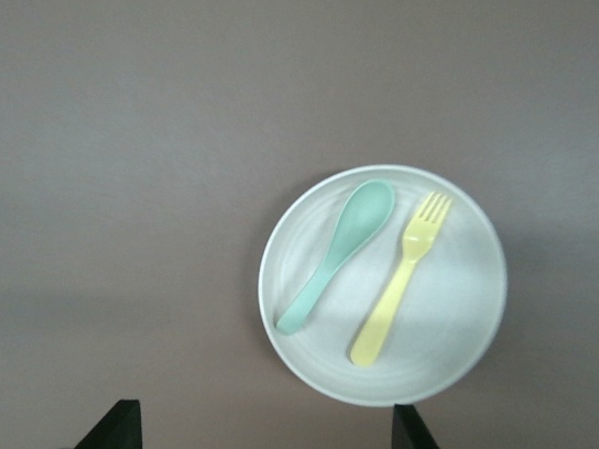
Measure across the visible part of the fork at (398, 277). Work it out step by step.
Physical size ≈ 15.8 cm
Edges: (355, 364), (440, 193)
Size in pixels = sqrt((440 - 355)^2 + (364 - 193)^2) = 191 px
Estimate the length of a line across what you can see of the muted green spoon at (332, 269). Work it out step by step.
Physical size ≈ 14.0 cm
Edges: (299, 328), (384, 180)
Size in pixels = sqrt((384 - 299)^2 + (328 - 180)^2) = 171 px
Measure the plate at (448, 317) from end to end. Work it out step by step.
Physical size ≈ 20.2 cm
Edges: (259, 286), (507, 286)
Size in pixels = 507 - 259 = 248 px
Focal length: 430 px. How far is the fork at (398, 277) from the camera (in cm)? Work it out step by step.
Depth = focal length * physical size / size in pixels = 430 * 15.8 / 191 = 35.6 cm
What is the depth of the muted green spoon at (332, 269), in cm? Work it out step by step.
Depth = focal length * physical size / size in pixels = 430 * 14.0 / 171 = 35.2 cm
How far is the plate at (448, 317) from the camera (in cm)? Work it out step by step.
Depth = focal length * physical size / size in pixels = 430 * 20.2 / 248 = 35.0 cm
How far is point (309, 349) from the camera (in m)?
0.363
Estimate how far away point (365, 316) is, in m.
0.364
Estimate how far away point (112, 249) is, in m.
0.357
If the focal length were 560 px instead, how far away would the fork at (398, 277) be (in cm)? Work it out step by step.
Depth = focal length * physical size / size in pixels = 560 * 15.8 / 191 = 46.3 cm
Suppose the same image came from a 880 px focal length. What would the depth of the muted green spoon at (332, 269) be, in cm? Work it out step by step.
Depth = focal length * physical size / size in pixels = 880 * 14.0 / 171 = 72.0 cm
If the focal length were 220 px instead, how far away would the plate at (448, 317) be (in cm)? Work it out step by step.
Depth = focal length * physical size / size in pixels = 220 * 20.2 / 248 = 17.9 cm
